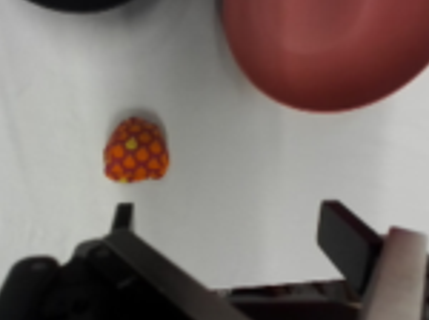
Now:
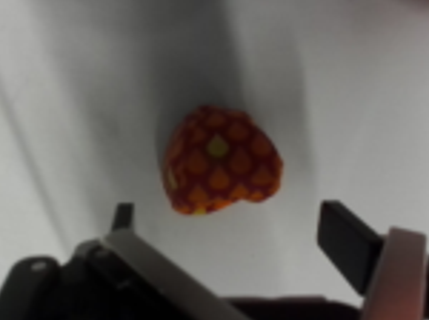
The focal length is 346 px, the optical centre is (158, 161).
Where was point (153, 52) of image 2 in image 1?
[108, 80]
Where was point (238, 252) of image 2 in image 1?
[150, 211]
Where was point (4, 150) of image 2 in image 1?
[8, 124]
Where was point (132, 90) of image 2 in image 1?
[93, 100]
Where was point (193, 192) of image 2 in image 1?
[114, 168]
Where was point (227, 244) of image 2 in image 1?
[143, 205]
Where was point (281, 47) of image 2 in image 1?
[186, 89]
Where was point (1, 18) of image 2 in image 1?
[18, 45]
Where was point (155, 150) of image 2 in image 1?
[104, 138]
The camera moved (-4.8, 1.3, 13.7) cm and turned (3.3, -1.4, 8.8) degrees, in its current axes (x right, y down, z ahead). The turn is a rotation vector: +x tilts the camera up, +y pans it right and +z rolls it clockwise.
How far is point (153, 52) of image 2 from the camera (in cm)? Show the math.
In image 1: (108, 80)
Lens distortion: small
With the camera's turn undone = (108, 80) rotated by (-3.3, 1.4, -8.8) degrees = (107, 109)
Shift in y = 109 - 52 = 57 px
Pixels from centre = 109 - 161 = -52 px
Depth = (focal length · move down - pixels from centre · move ahead) / shift = (346 · 1.3 - (-52) · 13.7) / 57 = (449.8 - (-712.4)) / 57 = 1162.2 / 57 = 20.4 cm
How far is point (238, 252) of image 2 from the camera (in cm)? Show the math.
In image 1: (150, 211)
Lens distortion: small
With the camera's turn undone = (150, 211) rotated by (-3.3, 1.4, -8.8) degrees = (168, 231)
Shift in x = 168 - 238 = -70 px
Pixels from centre = 168 - 158 = 10 px
Depth = (focal length · move right - pixels from centre · move ahead) / shift = (346 · (-4.8) - 10 · 13.7) / (-70) = (-1660.8 - 137) / (-70) = -1797.8 / (-70) = 25.7 cm
